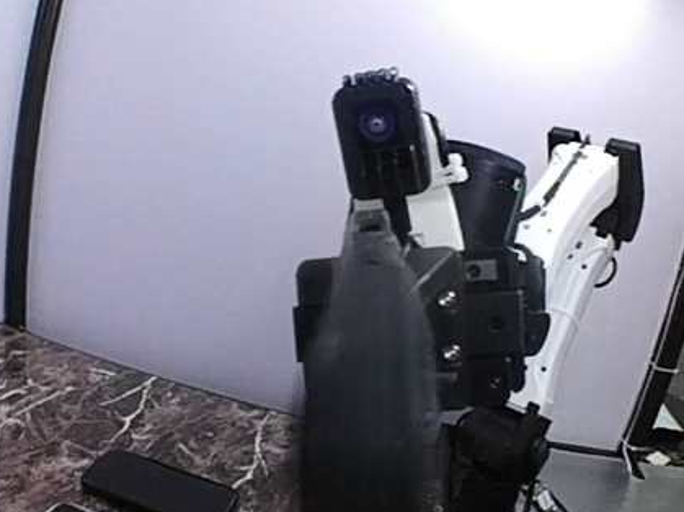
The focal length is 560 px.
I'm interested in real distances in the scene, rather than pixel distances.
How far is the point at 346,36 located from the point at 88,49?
40.7 cm

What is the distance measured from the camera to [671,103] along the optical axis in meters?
0.64

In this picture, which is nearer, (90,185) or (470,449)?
(470,449)

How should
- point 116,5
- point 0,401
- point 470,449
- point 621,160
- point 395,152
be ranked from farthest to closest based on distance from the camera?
point 116,5 > point 0,401 > point 470,449 > point 621,160 > point 395,152

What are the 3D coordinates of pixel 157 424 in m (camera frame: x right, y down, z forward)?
(-0.223, 0.203, 0.632)

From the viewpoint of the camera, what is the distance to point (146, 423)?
62.8 centimetres

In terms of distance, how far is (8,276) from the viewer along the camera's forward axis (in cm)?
83.3

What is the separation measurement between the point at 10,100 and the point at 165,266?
371 mm

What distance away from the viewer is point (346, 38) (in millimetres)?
706

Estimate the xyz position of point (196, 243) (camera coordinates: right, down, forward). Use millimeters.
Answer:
(-210, -18, 793)

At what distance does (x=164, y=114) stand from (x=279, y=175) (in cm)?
19.9

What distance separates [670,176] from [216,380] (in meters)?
0.72

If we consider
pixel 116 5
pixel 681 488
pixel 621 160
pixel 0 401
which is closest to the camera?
pixel 621 160

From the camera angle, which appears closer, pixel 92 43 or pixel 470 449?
pixel 470 449

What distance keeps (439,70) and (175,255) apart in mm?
454

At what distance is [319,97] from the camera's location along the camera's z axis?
726 mm

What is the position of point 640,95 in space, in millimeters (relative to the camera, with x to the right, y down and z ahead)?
(395, -214, 650)

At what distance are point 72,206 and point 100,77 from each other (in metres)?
0.21

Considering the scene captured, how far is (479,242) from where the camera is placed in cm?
30.2

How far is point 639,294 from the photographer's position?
69.6 cm

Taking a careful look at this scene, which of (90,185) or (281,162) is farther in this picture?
(90,185)

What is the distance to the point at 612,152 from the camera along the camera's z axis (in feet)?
1.55

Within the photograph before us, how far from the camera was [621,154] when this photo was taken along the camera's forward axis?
0.47 m
